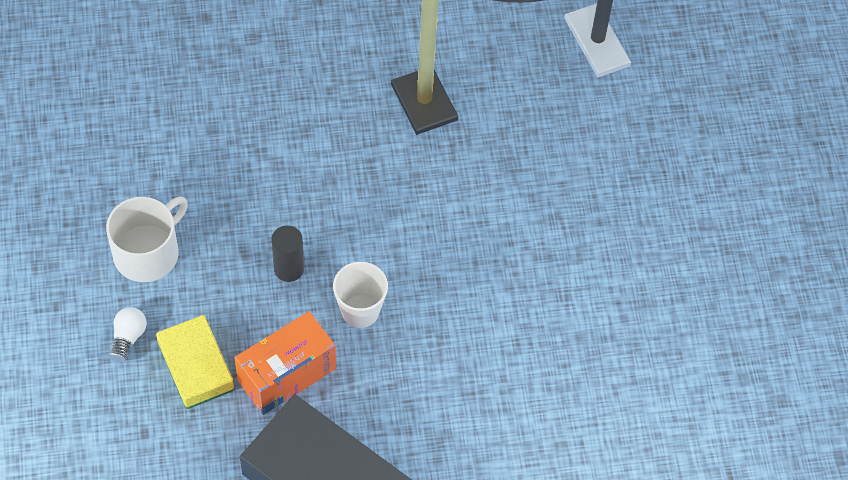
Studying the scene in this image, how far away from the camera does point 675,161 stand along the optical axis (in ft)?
8.851

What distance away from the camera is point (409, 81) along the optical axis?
273.1cm

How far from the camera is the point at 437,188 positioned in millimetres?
2664

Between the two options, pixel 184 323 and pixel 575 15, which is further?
pixel 575 15

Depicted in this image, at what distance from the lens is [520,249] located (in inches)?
103.21

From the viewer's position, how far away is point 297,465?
7.838ft

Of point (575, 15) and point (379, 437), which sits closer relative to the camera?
point (379, 437)

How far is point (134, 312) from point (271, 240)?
8.10 inches

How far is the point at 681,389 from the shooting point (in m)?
2.528

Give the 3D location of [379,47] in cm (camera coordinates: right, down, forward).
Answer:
(-6.6, -28.3, 277.5)

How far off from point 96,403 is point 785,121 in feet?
3.485

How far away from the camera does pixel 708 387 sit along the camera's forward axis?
2.530 meters

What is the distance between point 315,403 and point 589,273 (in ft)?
1.390

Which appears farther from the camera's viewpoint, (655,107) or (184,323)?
(655,107)

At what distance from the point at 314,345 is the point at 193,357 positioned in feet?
0.545

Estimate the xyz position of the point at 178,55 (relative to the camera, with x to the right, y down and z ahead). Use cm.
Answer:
(-35.9, -27.0, 275.7)

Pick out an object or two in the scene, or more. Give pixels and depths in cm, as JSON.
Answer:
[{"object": "cylinder", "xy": [287, 253], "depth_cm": 251.3}, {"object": "bulb", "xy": [126, 332], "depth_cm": 250.2}]

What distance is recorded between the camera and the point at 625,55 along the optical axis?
2764 mm
